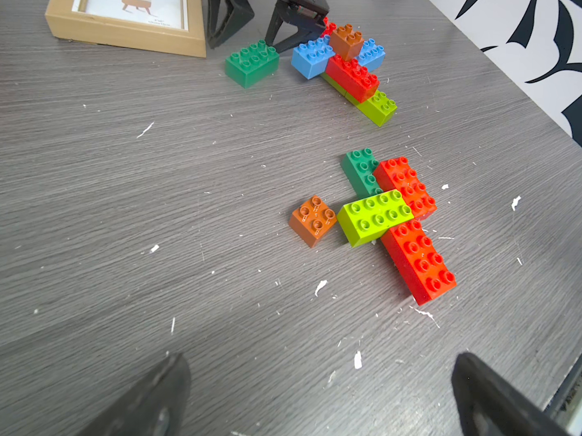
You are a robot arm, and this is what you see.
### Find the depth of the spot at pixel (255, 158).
11.3 inches

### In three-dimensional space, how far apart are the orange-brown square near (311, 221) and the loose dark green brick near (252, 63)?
8.0 inches

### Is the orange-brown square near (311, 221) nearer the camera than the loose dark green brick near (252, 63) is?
yep

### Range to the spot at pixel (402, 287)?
9.9 inches

